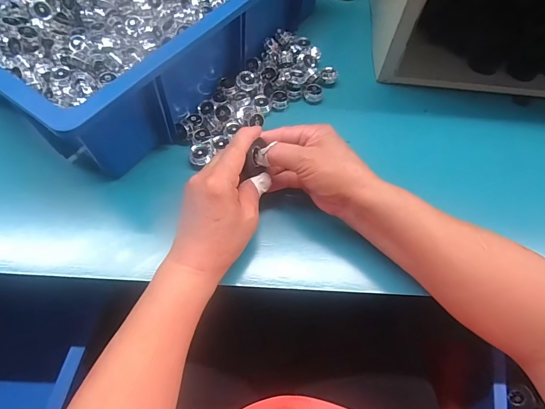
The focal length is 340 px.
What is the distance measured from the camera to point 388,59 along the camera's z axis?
444mm

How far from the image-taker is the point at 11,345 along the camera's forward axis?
19.63 inches

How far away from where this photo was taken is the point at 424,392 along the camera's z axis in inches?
17.42

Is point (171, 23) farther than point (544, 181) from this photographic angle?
No

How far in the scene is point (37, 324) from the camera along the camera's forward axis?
0.515 m

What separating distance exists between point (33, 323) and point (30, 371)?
0.070 m

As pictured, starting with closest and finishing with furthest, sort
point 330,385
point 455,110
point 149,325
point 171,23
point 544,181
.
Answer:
1. point 149,325
2. point 171,23
3. point 330,385
4. point 455,110
5. point 544,181

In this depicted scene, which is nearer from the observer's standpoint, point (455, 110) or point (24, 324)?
point (24, 324)

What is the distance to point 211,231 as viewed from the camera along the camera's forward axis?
0.277 m

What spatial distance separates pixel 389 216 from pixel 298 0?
34.9 centimetres

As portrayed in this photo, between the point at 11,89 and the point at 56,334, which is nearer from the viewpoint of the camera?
the point at 11,89

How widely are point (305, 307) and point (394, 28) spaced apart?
0.413 meters

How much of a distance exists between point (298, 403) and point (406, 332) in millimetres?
232

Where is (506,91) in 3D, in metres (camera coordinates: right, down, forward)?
(0.326, -0.158, 0.471)

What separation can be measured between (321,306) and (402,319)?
0.440 feet

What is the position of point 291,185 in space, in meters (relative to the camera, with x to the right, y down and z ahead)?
(0.020, -0.020, 0.360)

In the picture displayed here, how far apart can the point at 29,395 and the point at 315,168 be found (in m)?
0.530

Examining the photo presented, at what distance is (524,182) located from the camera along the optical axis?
0.936 meters

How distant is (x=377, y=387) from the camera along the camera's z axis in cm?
46.5

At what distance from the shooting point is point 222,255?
28.3 cm

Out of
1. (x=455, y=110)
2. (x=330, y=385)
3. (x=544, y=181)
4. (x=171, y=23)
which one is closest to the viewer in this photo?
(x=171, y=23)

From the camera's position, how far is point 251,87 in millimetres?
424

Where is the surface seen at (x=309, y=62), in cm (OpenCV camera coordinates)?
(5.0, -19.2, 45.6)
